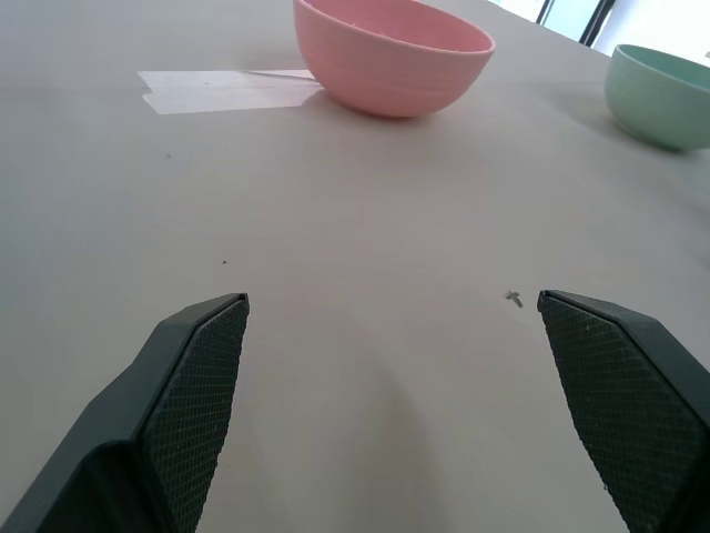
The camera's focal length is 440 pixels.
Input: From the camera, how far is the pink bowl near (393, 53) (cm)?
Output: 24.7 centimetres
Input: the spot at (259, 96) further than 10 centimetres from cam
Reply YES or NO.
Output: YES
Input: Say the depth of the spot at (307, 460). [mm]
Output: 114 millimetres
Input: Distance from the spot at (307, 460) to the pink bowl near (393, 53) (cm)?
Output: 22.0 centimetres
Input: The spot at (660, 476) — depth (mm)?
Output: 63 millimetres
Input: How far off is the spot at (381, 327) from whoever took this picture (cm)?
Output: 16.0 centimetres
